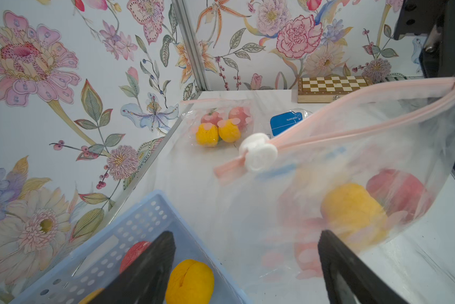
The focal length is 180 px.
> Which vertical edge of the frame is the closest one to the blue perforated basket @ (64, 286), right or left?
left
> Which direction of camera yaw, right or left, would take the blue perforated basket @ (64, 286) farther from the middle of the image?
right
